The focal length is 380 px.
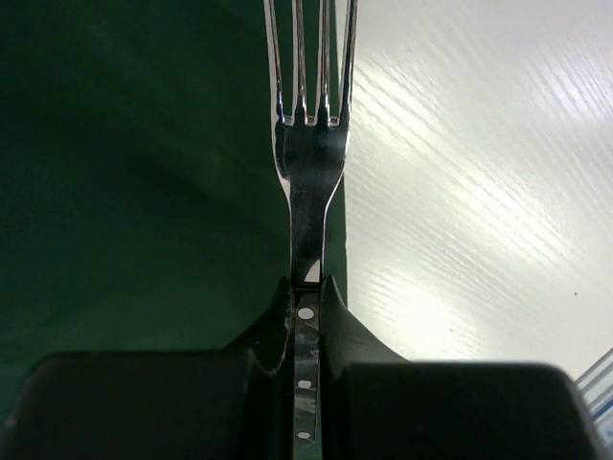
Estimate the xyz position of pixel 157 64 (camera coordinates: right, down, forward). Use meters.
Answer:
(-0.054, -0.059, 0.131)

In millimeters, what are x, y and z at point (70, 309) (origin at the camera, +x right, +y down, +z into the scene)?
(-107, 34, 165)

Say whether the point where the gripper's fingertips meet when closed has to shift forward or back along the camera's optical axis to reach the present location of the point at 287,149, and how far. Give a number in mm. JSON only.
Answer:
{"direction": "back", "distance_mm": 31}

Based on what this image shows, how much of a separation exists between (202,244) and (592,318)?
0.289 meters

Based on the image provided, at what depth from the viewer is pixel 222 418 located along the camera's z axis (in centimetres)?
3.1

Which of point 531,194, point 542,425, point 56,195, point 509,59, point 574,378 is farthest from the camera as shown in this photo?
point 574,378

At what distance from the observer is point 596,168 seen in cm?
20.9

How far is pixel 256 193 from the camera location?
0.162 metres

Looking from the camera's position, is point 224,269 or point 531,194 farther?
point 531,194

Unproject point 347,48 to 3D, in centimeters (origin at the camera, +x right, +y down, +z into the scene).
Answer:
(1.3, -6.8, 13.9)

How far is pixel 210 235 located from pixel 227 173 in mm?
29

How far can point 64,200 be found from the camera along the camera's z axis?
14.4cm

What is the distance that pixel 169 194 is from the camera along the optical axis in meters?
0.153

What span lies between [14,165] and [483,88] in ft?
0.631

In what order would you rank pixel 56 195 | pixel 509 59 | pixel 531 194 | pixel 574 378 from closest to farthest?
pixel 56 195, pixel 509 59, pixel 531 194, pixel 574 378

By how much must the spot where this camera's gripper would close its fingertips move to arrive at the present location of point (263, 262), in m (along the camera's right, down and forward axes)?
(-0.021, -0.004, 0.029)

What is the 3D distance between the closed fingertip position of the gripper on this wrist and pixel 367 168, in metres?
0.059

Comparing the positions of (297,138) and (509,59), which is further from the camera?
(509,59)

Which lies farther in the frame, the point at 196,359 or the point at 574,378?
the point at 574,378

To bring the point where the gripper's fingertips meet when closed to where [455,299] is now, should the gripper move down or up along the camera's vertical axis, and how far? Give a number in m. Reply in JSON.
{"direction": "down", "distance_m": 0.023}

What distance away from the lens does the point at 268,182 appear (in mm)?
161

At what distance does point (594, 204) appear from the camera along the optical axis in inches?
8.74

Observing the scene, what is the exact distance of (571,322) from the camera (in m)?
0.274

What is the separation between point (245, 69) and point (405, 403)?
135mm

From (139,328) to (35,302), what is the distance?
4.4cm

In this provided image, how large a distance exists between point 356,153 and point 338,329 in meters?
0.097

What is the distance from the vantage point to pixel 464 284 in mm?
224
